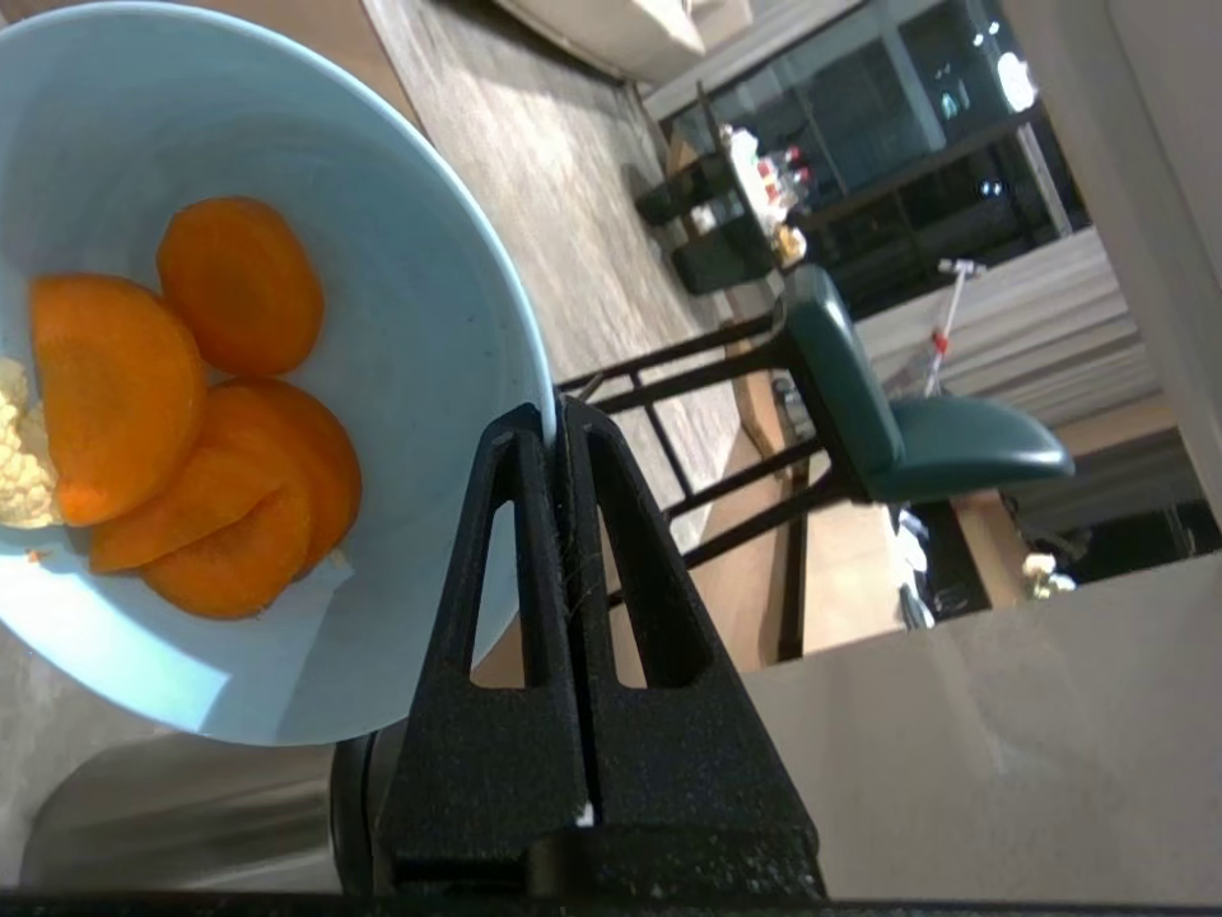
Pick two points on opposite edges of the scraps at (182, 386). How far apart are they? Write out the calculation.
Real size: about 7.8 cm
Endpoints: (98, 572), (266, 204)
Size in pixels = sqrt((266 - 98)^2 + (572 - 204)^2) = 405 px
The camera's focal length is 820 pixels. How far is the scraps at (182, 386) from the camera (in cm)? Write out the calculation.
Distance = focal length * real size / size in pixels = 820 * 7.8 / 405 = 15.8 cm
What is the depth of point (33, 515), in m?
0.146
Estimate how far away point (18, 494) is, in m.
0.143
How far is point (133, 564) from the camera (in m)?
0.157
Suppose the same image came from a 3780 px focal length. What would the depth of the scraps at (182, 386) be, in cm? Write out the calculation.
Distance = focal length * real size / size in pixels = 3780 * 7.8 / 405 = 72.8 cm
